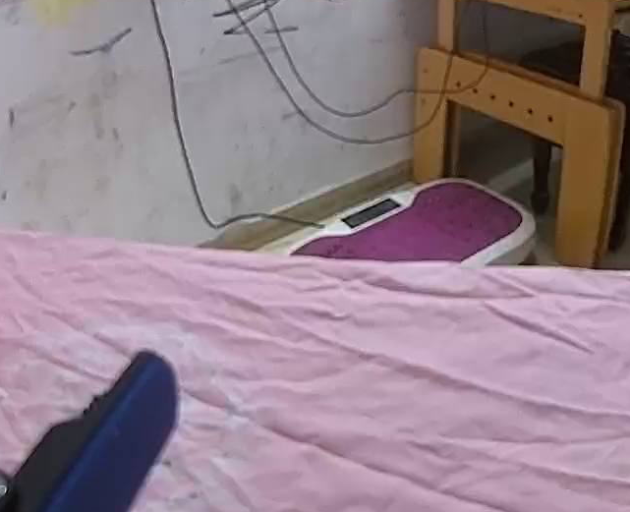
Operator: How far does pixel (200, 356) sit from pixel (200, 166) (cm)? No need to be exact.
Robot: About 121 centimeters apart.
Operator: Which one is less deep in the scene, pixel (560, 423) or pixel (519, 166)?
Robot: The closer one is pixel (560, 423).
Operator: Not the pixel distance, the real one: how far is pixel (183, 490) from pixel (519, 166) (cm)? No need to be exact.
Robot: ~189 centimeters
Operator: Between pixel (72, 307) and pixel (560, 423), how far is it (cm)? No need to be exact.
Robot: Roughly 28 centimeters in a straight line.
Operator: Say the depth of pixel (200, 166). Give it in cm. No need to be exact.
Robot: 147 centimeters from the camera.
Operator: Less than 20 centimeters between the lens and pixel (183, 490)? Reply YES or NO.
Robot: NO
